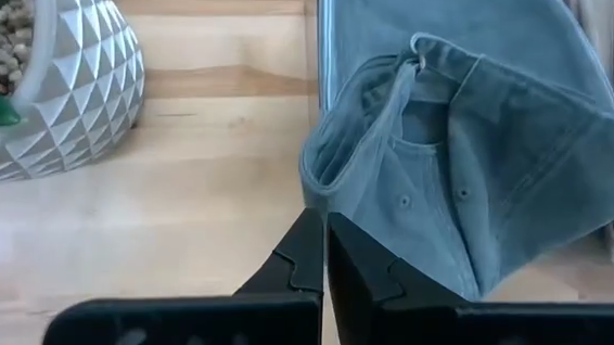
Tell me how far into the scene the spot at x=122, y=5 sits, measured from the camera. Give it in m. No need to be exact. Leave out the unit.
0.24

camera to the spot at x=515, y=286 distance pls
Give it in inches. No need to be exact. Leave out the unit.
12

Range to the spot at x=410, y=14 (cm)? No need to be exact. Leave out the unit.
21

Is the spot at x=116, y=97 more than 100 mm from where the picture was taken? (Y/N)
Y.

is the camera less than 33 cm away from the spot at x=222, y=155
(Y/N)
Y.

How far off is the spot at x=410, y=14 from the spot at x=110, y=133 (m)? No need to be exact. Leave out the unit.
0.19

